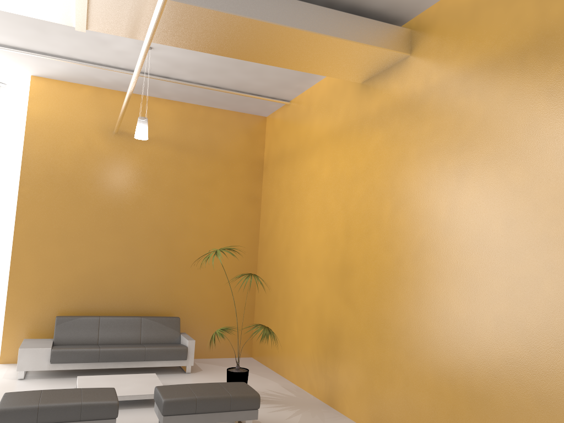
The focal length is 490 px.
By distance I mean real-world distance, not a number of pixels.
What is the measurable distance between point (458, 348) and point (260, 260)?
5.10m

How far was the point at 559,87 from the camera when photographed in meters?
3.57

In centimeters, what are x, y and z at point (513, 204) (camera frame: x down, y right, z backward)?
(-5, 183, -386)

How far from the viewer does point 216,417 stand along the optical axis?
4.90 metres

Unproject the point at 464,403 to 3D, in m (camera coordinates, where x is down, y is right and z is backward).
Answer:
(1.63, 1.55, -4.15)

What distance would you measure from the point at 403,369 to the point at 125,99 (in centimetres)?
470

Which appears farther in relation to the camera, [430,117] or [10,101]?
[10,101]

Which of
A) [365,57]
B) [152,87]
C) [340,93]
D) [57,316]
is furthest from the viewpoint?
[152,87]

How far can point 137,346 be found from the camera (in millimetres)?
7246

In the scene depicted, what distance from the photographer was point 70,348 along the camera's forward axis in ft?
22.3

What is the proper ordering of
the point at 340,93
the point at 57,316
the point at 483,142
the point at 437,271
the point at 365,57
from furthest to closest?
the point at 57,316
the point at 340,93
the point at 365,57
the point at 437,271
the point at 483,142

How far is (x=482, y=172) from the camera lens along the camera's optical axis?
165 inches

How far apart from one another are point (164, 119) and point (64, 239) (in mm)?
2622

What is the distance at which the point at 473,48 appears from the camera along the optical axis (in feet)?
14.5

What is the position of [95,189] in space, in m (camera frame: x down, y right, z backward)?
(-0.37, -3.08, -8.06)

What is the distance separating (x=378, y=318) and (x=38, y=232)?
5.48m

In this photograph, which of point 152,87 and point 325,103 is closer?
point 325,103

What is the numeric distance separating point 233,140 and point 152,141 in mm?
1470

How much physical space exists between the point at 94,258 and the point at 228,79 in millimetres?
3617

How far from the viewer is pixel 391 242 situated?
5.30m

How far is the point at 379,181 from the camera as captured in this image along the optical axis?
5.61m

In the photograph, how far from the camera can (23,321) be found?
7.52 metres

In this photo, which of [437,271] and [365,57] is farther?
[365,57]
